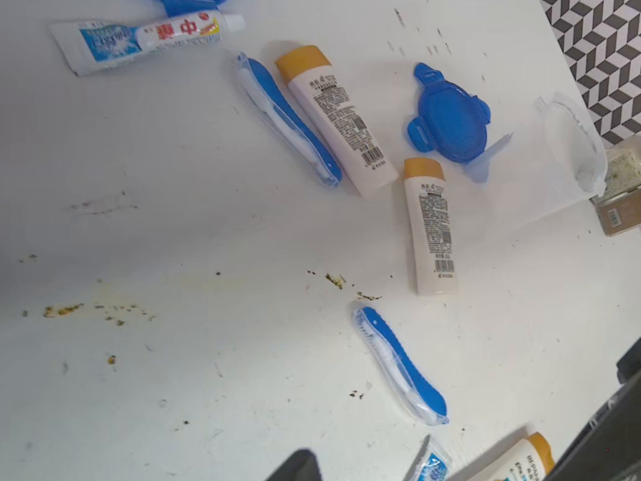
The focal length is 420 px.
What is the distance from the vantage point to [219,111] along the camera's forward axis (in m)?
0.34

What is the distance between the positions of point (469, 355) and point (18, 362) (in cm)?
29.1

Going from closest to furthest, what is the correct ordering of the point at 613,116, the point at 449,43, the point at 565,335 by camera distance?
the point at 565,335
the point at 449,43
the point at 613,116

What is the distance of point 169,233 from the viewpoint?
0.30 metres

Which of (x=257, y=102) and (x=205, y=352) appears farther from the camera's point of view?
(x=257, y=102)

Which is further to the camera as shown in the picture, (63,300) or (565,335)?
(565,335)

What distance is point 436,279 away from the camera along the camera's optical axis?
351 millimetres

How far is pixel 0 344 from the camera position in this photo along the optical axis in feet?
0.87

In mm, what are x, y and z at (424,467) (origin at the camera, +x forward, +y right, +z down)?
(318, 80, 164)

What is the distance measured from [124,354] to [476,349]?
26.0 centimetres

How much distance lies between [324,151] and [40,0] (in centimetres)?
18.0

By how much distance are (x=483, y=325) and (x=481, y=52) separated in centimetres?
33.1

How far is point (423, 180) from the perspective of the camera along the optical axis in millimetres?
364

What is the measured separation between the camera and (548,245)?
44.5 cm

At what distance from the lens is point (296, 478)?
88mm

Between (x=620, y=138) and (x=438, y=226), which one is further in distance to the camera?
(x=620, y=138)

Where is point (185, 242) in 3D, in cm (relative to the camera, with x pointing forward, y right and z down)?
(30.6, -7.7, 0.1)

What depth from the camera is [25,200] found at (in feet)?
0.94

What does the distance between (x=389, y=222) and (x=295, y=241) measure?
0.09 m

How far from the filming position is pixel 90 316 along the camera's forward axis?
0.918ft

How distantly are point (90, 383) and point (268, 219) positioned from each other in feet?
0.42

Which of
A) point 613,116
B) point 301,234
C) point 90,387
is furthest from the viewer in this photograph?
point 613,116

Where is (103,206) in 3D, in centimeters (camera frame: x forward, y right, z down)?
(29.7, -11.6, -1.9)
